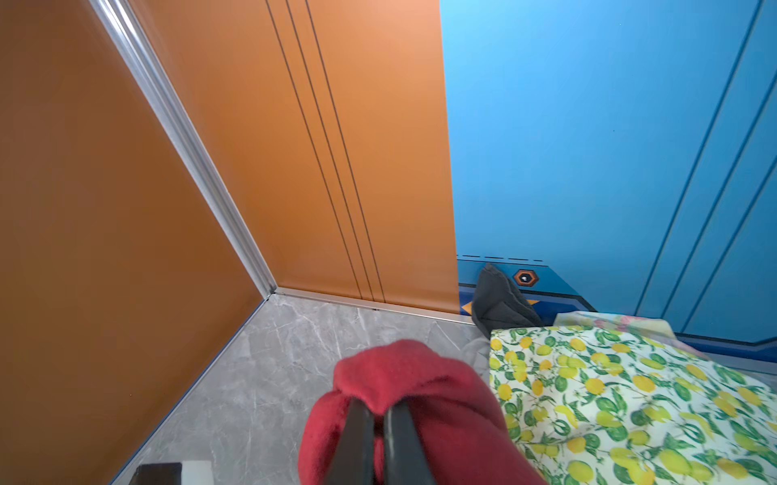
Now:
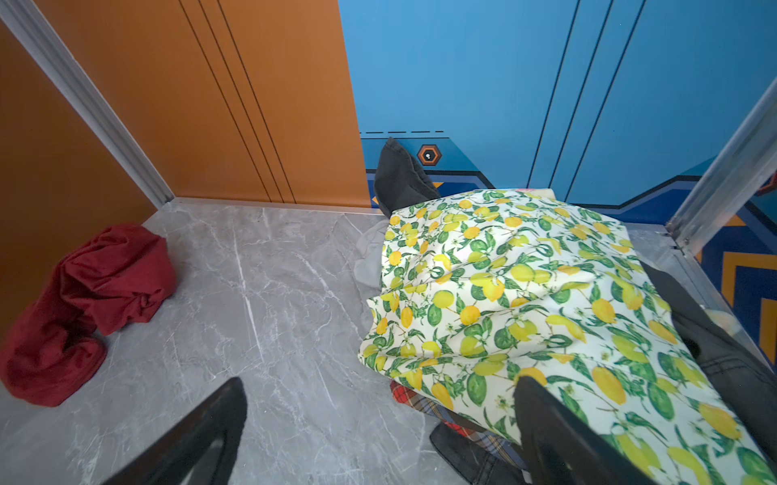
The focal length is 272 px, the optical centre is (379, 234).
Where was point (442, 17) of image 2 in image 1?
[548, 180]
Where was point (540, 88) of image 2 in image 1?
[650, 235]
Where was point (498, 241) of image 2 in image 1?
[630, 405]
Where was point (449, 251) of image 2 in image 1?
[572, 404]
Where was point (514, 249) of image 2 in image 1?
[655, 424]
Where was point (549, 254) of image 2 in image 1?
[700, 439]
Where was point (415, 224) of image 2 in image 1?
[521, 355]
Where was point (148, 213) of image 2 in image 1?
[256, 303]
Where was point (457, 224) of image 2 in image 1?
[574, 370]
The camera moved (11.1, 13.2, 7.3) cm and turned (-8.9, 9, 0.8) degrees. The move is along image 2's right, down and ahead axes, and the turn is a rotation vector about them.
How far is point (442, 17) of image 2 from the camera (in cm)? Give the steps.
Match in image 1: (548, 180)
Lens distortion: small, but non-square pixels can throw off triangulation
Estimated depth ≈ 38.6 cm
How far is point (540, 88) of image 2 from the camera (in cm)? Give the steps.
Match in image 1: (650, 235)
Lens distortion: small, but non-square pixels can throw off triangulation
Estimated depth ≈ 41.2 cm
